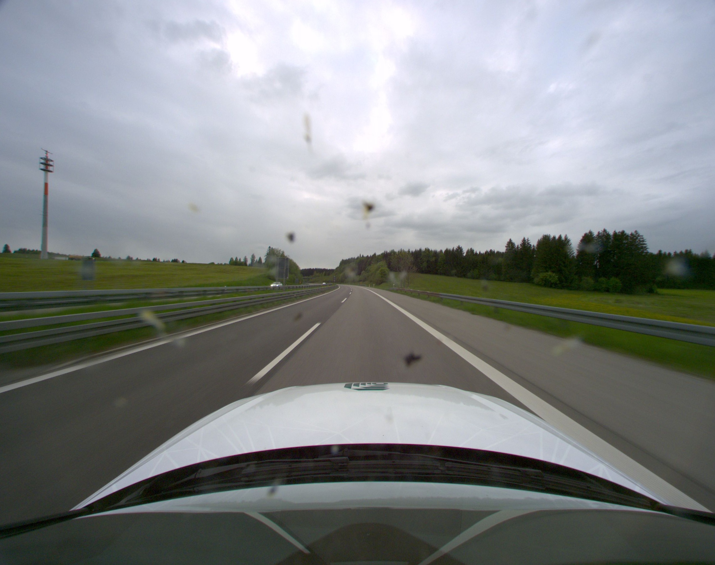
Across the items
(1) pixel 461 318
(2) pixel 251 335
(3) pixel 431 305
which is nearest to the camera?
(2) pixel 251 335

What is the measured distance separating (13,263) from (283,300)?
100 m

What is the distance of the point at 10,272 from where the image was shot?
50944 millimetres

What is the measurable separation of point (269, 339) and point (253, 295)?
13092mm

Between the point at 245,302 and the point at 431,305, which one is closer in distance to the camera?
the point at 245,302

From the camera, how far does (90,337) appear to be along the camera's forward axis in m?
6.32

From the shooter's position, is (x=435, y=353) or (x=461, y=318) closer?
(x=435, y=353)

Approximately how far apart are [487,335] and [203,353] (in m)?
7.31

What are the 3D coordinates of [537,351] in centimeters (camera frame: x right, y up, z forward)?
(376, -149, 575)

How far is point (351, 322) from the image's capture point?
408 inches

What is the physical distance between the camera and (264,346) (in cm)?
659

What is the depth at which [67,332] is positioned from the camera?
582 cm

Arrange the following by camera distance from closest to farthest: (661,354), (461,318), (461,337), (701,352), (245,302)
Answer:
(701,352) < (661,354) < (461,337) < (461,318) < (245,302)

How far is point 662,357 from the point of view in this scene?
195 inches

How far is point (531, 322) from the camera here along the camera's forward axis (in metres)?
8.79

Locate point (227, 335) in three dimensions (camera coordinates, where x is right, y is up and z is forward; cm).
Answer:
(-415, -166, 821)

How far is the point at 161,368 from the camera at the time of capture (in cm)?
502

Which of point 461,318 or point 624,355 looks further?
point 461,318

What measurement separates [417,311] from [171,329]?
10.5m

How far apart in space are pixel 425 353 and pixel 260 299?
13.2 m

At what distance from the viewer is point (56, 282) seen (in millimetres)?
44185

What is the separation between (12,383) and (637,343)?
38.0 ft

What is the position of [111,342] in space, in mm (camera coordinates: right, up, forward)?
(-6155, -1497, 6555)
